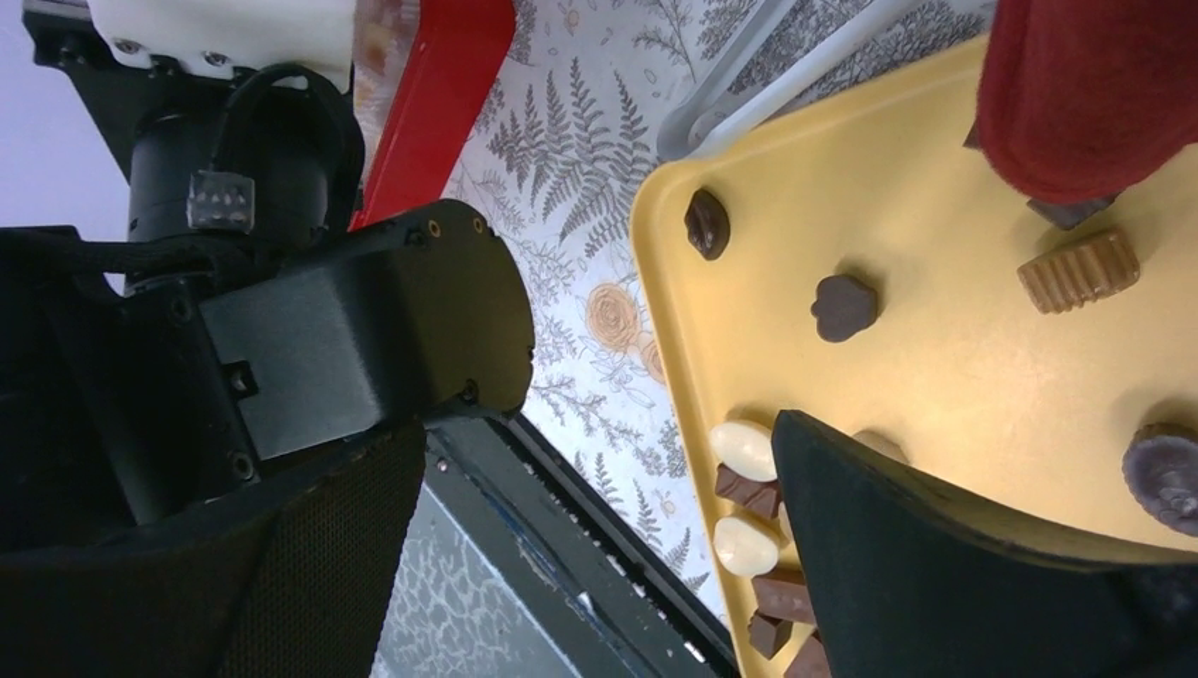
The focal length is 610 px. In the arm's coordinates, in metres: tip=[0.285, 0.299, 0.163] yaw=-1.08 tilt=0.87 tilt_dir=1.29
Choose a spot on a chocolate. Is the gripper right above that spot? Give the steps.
Chocolate: pixel (709, 229)
Spot straight below the gripper: (824, 310)
Error right in the picture ≈ -0.059 m
Error up in the picture ≈ 0.027 m
Picture right, in the arm's axes = (cos(yaw), sin(yaw)) = (cos(-1.08), sin(-1.08)) = (0.471, -0.882)
Picture up, in the arm's axes = (-sin(yaw), cos(yaw)) = (0.882, 0.471)
Move = error right × picture right + error up × picture up = -0.059 × (0.471, -0.882) + 0.027 × (0.882, 0.471) = (-0.004, 0.065) m
Goal = tip + move = (0.285, 0.299) + (-0.004, 0.065) = (0.281, 0.364) m
Length of the move = √((-0.004)² + 0.065²) = 0.065 m
Lined up (within 0.02 m)? 0.065 ≥ 0.02, so no
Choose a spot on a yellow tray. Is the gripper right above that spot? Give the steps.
Yellow tray: pixel (1012, 394)
Spot straight below the gripper: (824, 310)
Error right in the picture ≈ 0.067 m
Error up in the picture ≈ -0.025 m
Picture right, in the arm's axes = (cos(yaw), sin(yaw)) = (cos(-1.08), sin(-1.08)) = (0.471, -0.882)
Picture up, in the arm's axes = (-sin(yaw), cos(yaw)) = (0.882, 0.471)
Move = error right × picture right + error up × picture up = 0.067 × (0.471, -0.882) + (-0.025) × (0.882, 0.471) = (0.010, -0.071) m
Goal = tip + move = (0.285, 0.299) + (0.010, -0.071) = (0.295, 0.228) m
Length of the move = √(0.010² + (-0.071)²) = 0.072 m
Lined up (within 0.02 m)? 0.072 ≥ 0.02, so no
